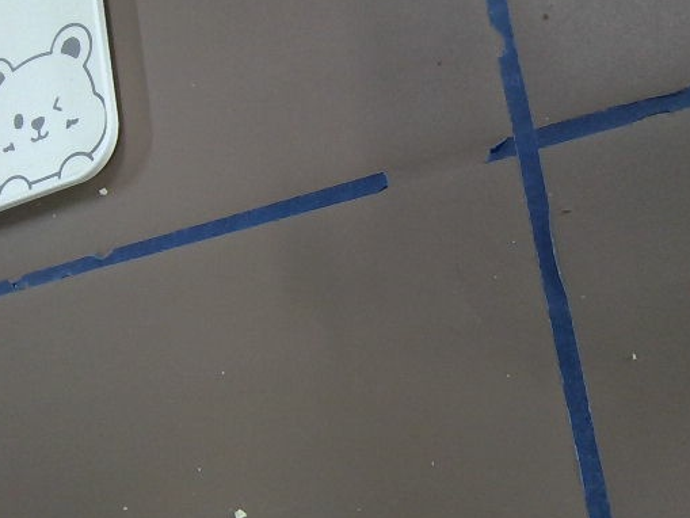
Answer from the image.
From this vantage point, how far off is the spot at [48, 373]? Reply in plain English.
About 41.6 centimetres from the camera.

Does the spot at [469, 254] fall at a range of less than 40 centimetres from the camera?
Yes.

For this image, determine the depth of the spot at [648, 90]. Reply in plain English.
It's about 28.0 centimetres away.

What's the distance from my viewpoint to the spot at [218, 159]? Reply in plain English.
It's 37.5 centimetres away.

